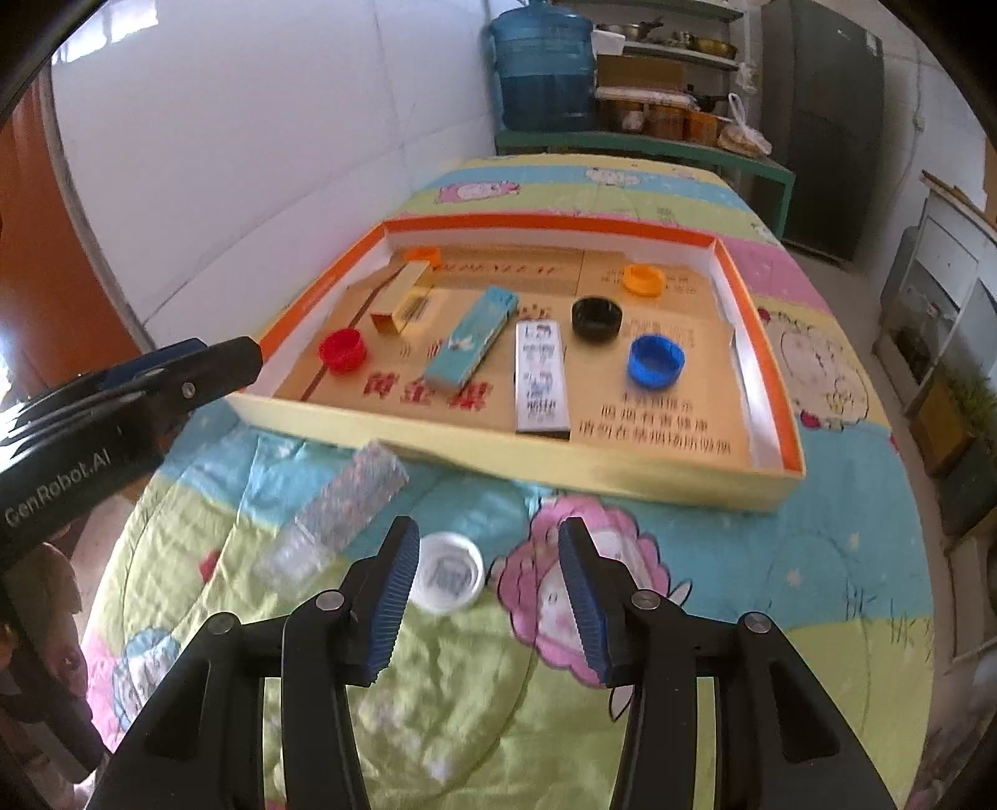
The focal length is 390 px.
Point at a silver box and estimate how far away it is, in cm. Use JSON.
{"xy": [541, 377], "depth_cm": 18.8}
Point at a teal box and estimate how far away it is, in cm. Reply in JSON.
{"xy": [474, 340], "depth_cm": 21.1}
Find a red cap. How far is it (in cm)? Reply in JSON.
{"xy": [341, 351], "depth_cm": 23.4}
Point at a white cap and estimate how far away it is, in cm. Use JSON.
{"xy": [449, 577], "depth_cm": 13.9}
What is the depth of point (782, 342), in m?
0.212
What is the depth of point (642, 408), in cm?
18.5
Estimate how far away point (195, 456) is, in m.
0.202
